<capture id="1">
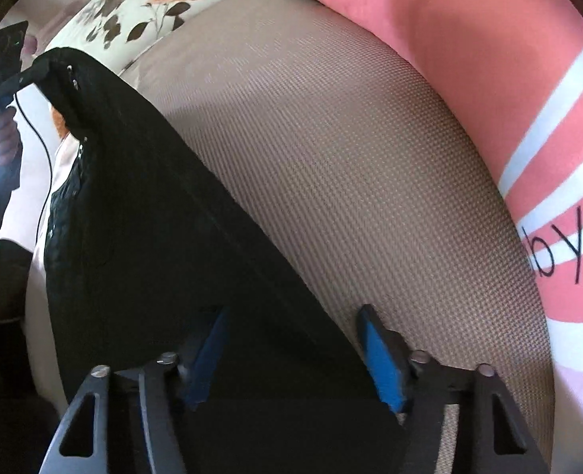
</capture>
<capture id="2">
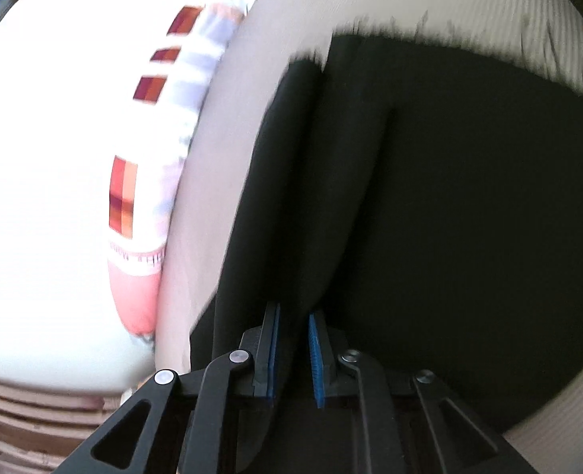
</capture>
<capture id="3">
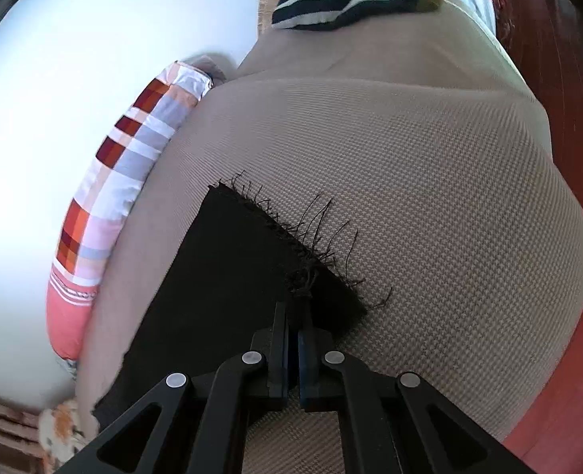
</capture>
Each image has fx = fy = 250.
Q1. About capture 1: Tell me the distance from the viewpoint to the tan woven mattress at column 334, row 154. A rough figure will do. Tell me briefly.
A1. 0.14 m, roughly.

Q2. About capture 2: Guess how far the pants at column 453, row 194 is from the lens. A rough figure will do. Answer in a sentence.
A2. The depth is 0.08 m.

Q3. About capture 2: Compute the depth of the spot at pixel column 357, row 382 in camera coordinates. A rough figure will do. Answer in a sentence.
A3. Its depth is about 0.07 m.

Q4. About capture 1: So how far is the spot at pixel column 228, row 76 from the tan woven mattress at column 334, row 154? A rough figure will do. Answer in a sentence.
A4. I get 0.15 m.

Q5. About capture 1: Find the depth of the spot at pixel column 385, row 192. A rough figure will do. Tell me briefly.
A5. 0.13 m or so.

